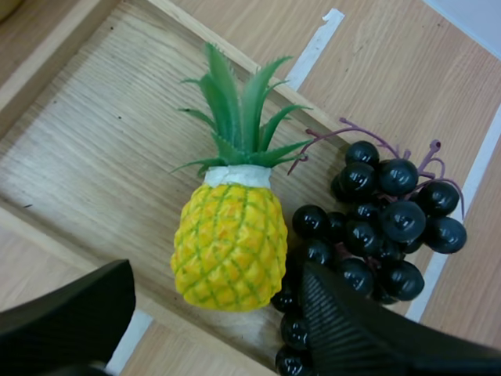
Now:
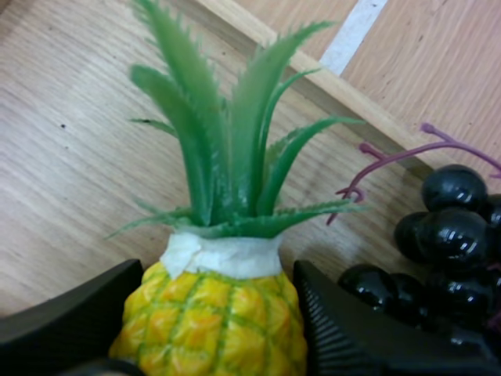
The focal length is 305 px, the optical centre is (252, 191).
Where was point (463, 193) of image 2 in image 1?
[365, 156]
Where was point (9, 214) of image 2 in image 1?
[82, 173]
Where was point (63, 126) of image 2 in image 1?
[119, 117]
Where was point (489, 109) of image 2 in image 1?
[391, 114]
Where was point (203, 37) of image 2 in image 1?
hidden
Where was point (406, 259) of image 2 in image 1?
[338, 203]
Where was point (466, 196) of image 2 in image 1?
[367, 158]
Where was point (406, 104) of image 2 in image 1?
[339, 110]
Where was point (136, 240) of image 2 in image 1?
[167, 191]
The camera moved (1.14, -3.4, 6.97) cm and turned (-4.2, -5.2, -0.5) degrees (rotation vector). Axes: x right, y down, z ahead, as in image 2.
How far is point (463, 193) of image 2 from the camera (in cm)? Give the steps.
Same point in image 1: (365, 156)
Lens distortion: small
Corrected for the turn = (365, 156) rotated by (4.2, 5.2, 0.5) degrees = (400, 132)
Disparity in x = 400 - 463 = -63 px
Pixels from centre = 400 - 252 = 148 px
Depth = (focal length · move right - pixels from centre · move ahead) / disparity = (305 · 1.14 - 148 · 6.97) / (-63) = (347.7 - 1031.56) / (-63) = -683.86 / (-63) = 10.9 cm
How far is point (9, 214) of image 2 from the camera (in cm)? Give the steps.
Same point in image 1: (82, 173)
Lens distortion: small
Corrected for the turn = (82, 173) rotated by (4.2, 5.2, 0.5) degrees = (116, 150)
Disparity in x = 116 - 9 = 107 px
Pixels from centre = 116 - 252 = -136 px
Depth = (focal length · move right - pixels from centre · move ahead) / disparity = (305 · 1.14 - (-136) · 6.97) / 107 = (347.7 - (-947.92)) / 107 = 1295.62 / 107 = 12.1 cm
